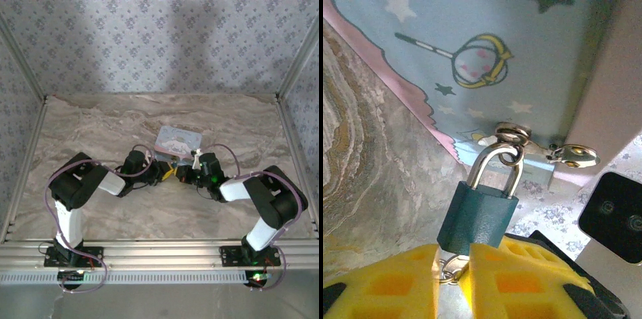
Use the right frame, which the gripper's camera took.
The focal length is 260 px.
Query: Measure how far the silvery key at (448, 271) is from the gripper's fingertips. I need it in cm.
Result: The gap is 0.8 cm.
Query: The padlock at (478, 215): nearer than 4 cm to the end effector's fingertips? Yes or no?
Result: Yes.
